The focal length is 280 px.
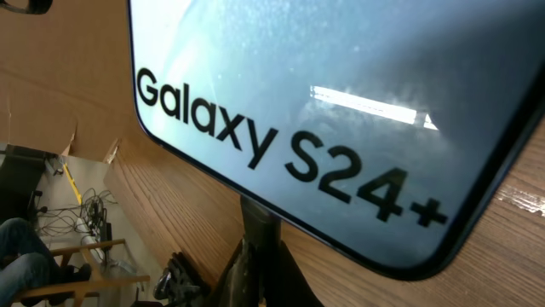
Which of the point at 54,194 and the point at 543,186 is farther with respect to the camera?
the point at 54,194

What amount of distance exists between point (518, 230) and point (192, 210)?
1.595ft

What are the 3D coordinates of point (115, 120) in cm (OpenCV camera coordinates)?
(-42.0, -8.6, 74.6)

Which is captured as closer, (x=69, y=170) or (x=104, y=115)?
(x=104, y=115)

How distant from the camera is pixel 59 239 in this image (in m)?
2.596

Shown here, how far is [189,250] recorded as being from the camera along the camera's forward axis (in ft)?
1.715

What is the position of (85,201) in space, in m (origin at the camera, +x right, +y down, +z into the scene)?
(-1.822, 0.487, 2.704)

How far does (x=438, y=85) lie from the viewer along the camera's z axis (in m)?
0.031

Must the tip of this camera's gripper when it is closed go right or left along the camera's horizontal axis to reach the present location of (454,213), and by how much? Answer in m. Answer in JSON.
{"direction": "right", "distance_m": 0.022}

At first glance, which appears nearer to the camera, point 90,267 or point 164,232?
point 164,232

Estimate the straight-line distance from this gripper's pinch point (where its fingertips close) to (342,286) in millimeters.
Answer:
303

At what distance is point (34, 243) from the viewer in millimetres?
1611

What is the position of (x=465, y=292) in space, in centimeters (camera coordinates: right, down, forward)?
(20.0, 14.3, 28.0)

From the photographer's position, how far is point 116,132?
2.499 ft

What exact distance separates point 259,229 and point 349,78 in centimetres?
5.8

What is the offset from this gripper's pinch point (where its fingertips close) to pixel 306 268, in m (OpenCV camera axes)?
(0.051, 0.126, 0.288)

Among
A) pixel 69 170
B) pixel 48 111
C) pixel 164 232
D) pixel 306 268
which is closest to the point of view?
pixel 306 268

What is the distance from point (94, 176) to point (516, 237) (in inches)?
126.03

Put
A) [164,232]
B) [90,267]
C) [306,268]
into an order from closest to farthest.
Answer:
[306,268]
[164,232]
[90,267]

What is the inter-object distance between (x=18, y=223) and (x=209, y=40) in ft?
7.103

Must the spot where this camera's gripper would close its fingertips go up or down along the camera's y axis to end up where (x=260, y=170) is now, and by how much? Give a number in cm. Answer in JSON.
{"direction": "up", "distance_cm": 3.1}

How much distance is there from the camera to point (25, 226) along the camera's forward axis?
1621 millimetres

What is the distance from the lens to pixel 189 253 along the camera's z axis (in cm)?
52.1

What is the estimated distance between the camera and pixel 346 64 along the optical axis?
36 mm

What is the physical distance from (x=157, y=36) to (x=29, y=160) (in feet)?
14.956

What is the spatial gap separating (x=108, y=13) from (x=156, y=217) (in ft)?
1.580

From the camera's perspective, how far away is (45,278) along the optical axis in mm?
1440
